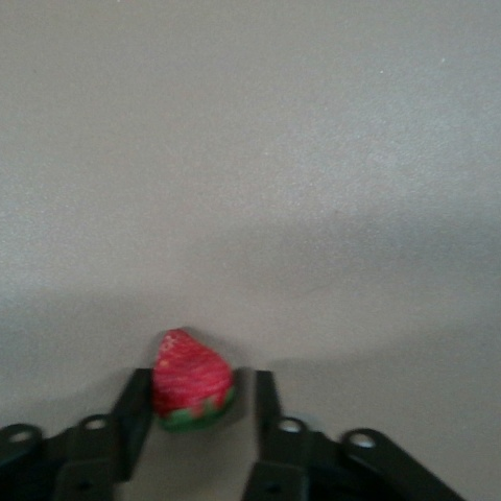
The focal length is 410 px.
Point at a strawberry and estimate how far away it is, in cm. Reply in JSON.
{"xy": [194, 391], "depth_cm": 14.1}
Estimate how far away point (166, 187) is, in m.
0.16
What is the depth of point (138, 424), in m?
0.13
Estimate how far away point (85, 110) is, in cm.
15.7
